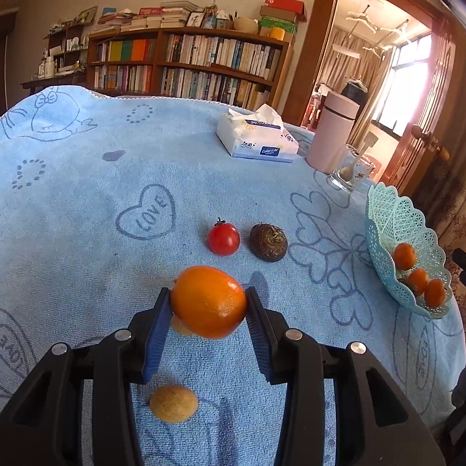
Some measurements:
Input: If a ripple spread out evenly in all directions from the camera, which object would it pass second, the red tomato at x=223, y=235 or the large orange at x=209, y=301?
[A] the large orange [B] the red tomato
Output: B
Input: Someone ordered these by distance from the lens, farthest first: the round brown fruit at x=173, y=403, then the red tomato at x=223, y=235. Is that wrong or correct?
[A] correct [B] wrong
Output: B
